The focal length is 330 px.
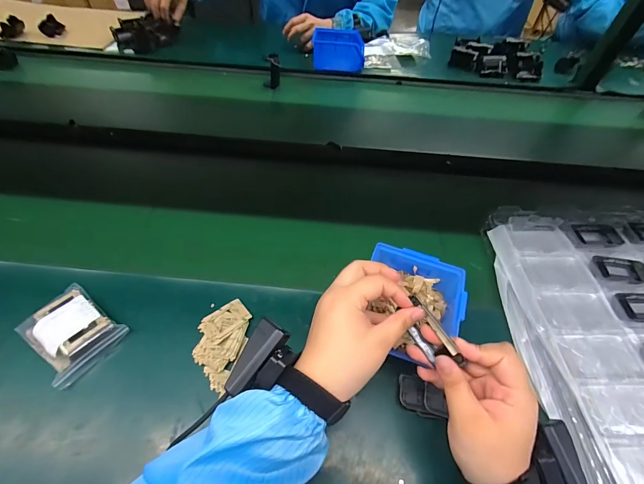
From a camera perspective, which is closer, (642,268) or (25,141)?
(642,268)

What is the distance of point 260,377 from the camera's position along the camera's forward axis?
0.28 meters

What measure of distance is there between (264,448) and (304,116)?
0.77m

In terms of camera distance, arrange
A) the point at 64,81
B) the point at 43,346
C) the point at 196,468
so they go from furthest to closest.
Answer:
the point at 64,81
the point at 43,346
the point at 196,468

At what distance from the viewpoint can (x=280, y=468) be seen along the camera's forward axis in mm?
268

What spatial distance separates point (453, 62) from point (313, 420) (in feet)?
3.24

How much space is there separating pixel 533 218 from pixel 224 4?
1102 millimetres

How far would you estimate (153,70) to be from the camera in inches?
34.11

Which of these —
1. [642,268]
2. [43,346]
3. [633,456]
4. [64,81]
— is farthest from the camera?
[64,81]

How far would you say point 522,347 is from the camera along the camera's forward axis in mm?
421

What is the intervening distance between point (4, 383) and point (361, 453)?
42.3 cm

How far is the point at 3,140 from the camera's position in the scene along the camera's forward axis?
1019 millimetres

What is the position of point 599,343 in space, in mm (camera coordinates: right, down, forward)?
(344, 126, 404)

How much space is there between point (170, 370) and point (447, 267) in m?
0.37

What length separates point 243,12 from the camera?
42.29 inches

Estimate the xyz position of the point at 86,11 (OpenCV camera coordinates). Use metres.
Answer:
(-0.642, -0.625, 0.886)

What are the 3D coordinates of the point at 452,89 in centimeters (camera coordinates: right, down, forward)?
(34.8, -40.8, 87.0)

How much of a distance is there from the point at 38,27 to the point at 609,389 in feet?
4.55

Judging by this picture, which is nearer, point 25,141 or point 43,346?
point 43,346

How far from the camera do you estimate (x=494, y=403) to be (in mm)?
274

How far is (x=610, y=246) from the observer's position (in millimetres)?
488

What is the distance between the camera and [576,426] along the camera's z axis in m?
0.35
